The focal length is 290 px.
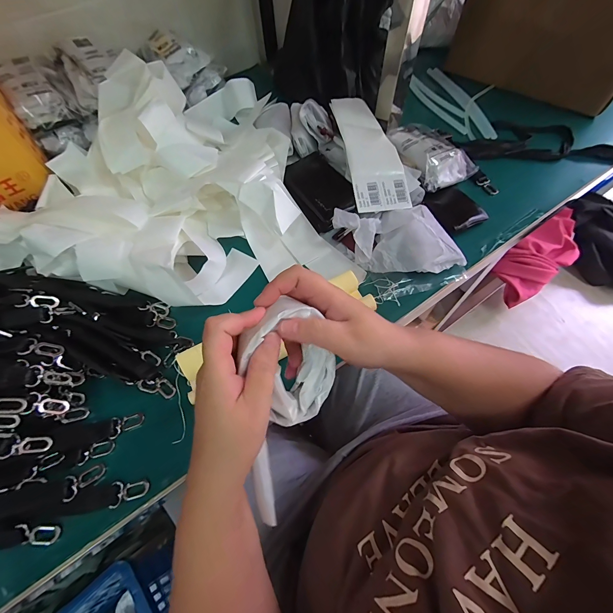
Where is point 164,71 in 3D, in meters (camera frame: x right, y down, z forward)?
(-0.252, -0.418, 0.522)

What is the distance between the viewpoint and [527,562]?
0.170 meters

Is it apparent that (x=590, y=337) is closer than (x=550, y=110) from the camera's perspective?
No

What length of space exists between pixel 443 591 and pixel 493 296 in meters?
1.217

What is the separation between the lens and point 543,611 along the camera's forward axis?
0.156 metres

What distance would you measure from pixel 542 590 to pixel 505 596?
0.020m

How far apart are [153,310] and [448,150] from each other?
565 millimetres

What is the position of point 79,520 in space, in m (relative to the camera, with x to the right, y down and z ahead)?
(-0.258, 0.243, 0.333)

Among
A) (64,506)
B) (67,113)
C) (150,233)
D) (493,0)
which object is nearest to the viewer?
(64,506)

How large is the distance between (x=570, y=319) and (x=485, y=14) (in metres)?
1.097

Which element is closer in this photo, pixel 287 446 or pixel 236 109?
pixel 287 446

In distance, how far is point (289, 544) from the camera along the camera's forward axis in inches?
13.71

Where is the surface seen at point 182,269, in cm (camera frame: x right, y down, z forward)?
(-20.9, -6.3, 49.7)

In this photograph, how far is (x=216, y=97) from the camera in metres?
0.665

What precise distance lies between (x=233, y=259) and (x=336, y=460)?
1.153 feet

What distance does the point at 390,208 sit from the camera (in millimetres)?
495

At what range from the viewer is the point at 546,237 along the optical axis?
1.106 metres

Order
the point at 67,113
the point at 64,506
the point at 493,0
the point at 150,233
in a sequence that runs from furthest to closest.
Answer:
the point at 493,0, the point at 67,113, the point at 150,233, the point at 64,506

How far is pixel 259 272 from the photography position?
1.598ft

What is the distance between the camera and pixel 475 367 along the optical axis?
295 mm

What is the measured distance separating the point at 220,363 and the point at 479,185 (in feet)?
1.951

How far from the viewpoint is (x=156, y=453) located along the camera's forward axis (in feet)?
1.218

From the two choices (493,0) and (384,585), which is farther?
(493,0)
